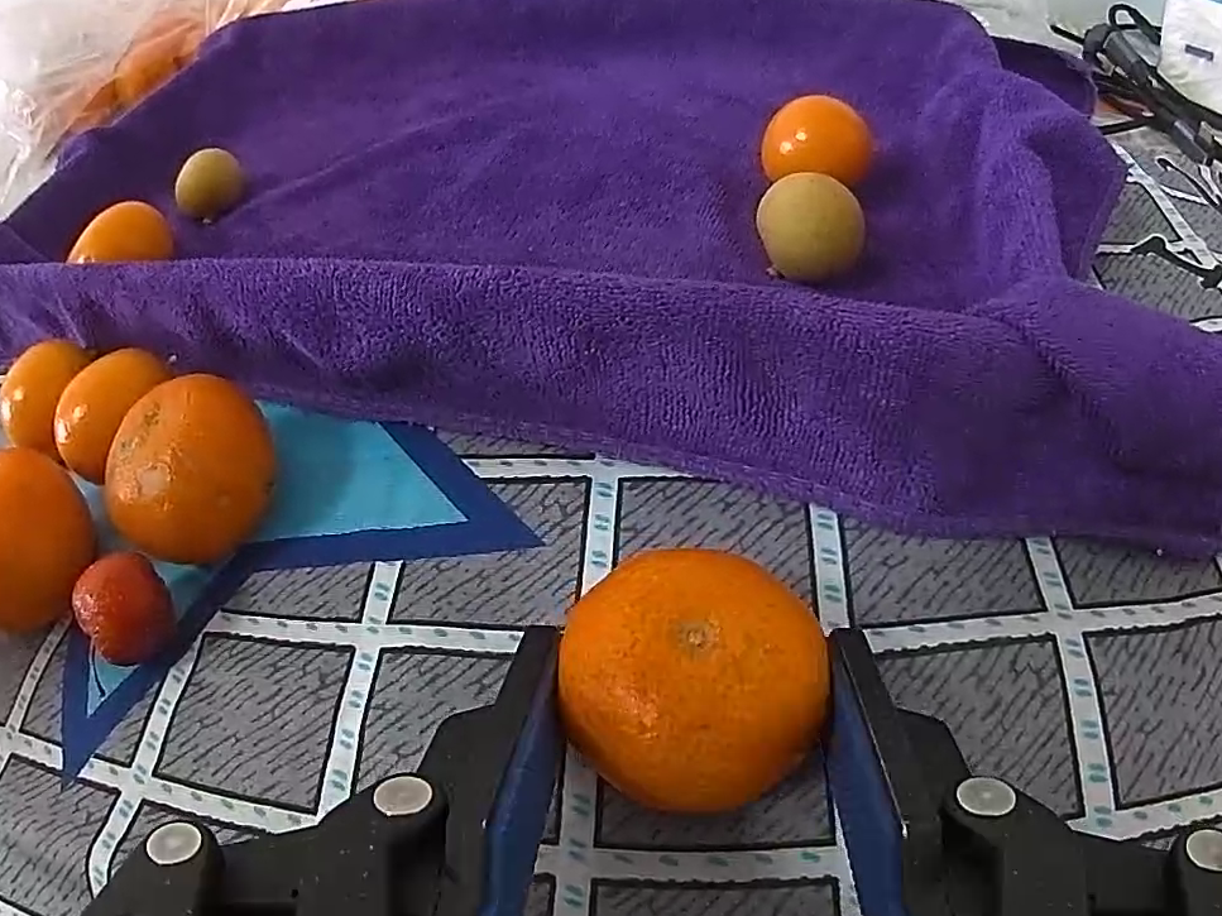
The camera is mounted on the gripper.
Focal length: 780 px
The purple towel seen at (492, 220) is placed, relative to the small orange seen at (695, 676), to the left in this shot.
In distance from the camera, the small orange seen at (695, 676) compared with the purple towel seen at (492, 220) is closer.
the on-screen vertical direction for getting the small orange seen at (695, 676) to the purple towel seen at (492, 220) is up
